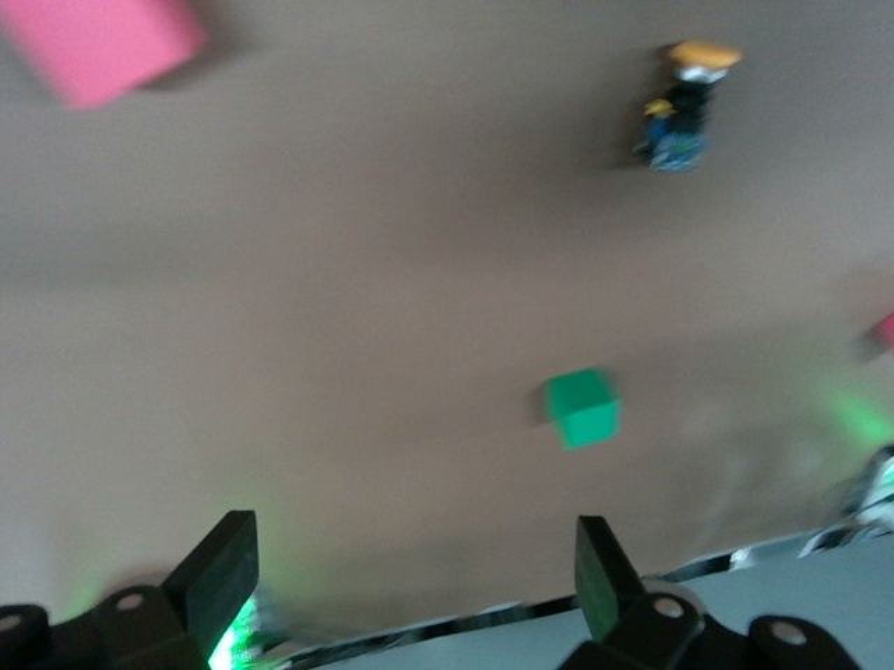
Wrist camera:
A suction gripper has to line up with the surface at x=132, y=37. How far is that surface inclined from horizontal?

roughly 2°

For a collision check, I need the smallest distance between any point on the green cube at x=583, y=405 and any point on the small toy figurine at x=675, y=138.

roughly 206 mm

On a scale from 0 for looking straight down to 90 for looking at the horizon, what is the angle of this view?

roughly 39°

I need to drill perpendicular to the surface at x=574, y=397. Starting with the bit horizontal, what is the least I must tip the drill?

roughly 1°

